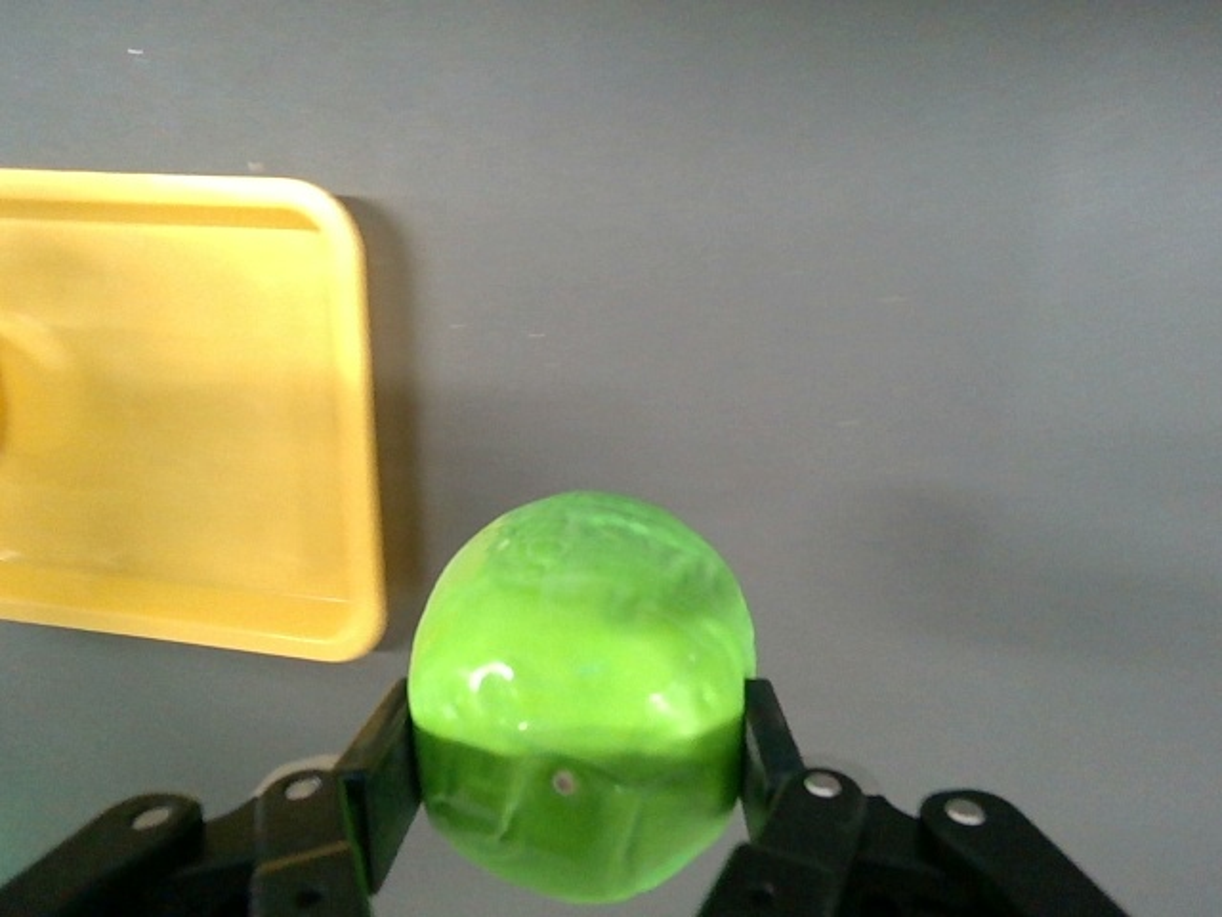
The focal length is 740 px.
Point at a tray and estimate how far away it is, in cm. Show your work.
Position in the image: (188, 478)
Opposite edges: (192, 178), (192, 642)
Apparent size = 642 - 178 = 464 px
Real size: about 26.1 cm
Distance = focal length * real size / apparent size = 740 * 26.1 / 464 = 41.6 cm
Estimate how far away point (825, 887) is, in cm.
8.4
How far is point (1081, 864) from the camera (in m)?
0.42
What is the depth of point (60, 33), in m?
0.38
